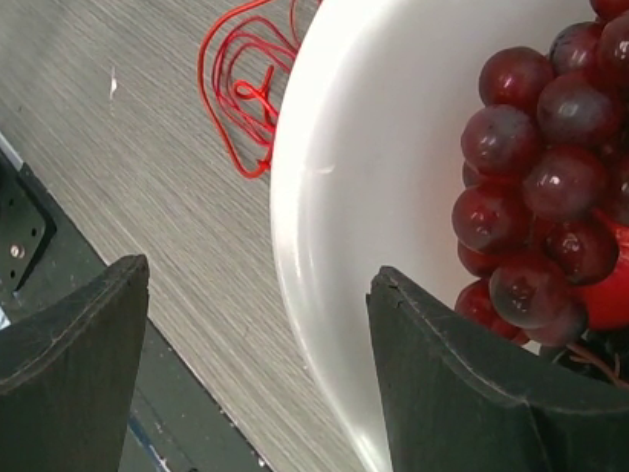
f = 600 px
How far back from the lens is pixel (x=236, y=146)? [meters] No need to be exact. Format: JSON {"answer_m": 0.35}
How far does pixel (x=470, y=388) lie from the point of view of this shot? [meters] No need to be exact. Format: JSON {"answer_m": 0.08}
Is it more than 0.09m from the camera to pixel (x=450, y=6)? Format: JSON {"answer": true}
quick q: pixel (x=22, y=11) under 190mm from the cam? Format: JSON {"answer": false}
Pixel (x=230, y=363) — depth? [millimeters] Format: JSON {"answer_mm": 345}
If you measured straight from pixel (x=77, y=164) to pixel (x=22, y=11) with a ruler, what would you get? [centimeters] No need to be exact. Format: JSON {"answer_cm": 16}
